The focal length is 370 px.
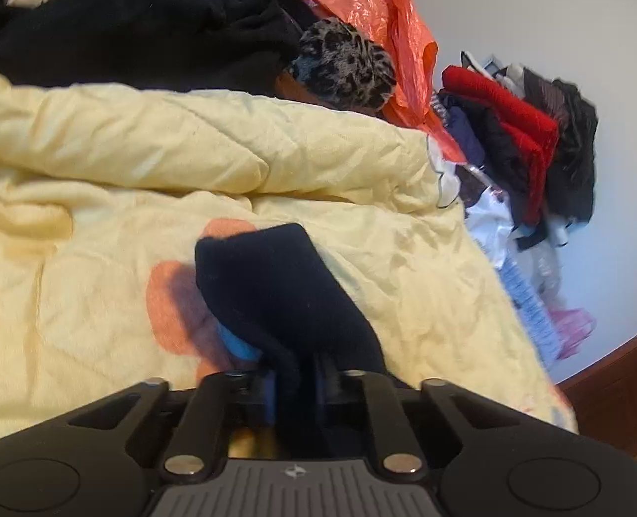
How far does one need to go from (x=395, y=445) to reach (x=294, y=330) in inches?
2.32

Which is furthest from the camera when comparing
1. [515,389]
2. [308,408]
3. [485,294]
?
[485,294]

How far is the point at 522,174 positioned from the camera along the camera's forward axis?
1159mm

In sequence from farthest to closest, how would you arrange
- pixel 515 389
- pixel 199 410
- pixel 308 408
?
pixel 515 389, pixel 308 408, pixel 199 410

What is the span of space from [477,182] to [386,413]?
0.476 meters

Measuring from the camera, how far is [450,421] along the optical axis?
7.1 centimetres

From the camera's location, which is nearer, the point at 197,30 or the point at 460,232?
the point at 197,30

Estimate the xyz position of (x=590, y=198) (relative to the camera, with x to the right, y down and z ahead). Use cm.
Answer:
(135.7, -30.4, 147.3)

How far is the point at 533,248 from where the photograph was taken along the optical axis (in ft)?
4.647

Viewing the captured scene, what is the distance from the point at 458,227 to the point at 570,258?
191.3cm

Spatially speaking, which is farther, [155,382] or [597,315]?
[597,315]

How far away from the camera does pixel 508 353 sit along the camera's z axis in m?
0.250

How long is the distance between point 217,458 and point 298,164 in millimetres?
147

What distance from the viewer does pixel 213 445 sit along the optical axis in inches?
2.51

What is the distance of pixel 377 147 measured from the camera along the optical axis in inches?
8.51

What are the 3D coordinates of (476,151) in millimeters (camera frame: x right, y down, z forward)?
(550, -369, 1170)

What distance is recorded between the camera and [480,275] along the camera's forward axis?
0.944 ft

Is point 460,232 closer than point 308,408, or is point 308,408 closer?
point 308,408

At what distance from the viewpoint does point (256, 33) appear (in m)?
0.224

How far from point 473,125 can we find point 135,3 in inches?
51.12

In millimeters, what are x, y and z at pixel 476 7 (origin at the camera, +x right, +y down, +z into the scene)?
(975, -1503, 1710)

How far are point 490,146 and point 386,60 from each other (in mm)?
993

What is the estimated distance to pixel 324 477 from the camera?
5.6cm
